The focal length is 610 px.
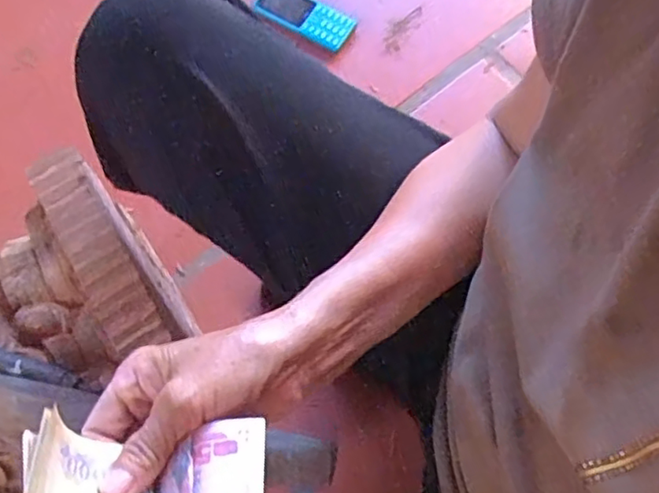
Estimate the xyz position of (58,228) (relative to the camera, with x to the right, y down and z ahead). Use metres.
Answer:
(-0.209, -0.013, 0.478)

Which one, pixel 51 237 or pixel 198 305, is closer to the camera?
pixel 51 237

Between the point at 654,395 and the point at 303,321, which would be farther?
the point at 303,321

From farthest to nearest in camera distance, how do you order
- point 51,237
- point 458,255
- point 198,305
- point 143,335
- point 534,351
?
point 198,305
point 51,237
point 143,335
point 458,255
point 534,351

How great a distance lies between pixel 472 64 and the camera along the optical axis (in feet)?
2.60

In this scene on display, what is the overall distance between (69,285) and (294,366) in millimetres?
240

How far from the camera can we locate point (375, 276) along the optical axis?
1.170ft

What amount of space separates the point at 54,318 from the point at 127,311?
2.27 inches

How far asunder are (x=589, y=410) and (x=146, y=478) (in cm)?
20.4

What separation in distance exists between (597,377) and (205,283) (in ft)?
1.83

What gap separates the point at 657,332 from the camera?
204 mm

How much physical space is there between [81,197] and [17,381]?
0.493 ft

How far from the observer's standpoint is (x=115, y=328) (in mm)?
454

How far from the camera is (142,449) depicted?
0.29 m

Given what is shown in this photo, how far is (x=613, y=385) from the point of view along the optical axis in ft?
0.70

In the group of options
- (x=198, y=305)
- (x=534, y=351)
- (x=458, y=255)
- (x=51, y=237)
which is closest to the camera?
(x=534, y=351)

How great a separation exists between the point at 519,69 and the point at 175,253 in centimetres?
49.3

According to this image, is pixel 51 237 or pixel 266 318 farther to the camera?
pixel 51 237

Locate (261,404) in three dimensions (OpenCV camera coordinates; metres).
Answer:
(-0.035, 0.082, 0.312)

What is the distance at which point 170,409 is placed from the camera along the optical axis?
29.0 centimetres

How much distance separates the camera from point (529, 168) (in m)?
0.31

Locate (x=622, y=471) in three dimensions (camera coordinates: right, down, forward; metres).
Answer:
(0.100, 0.077, 0.204)

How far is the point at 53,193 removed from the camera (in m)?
0.49
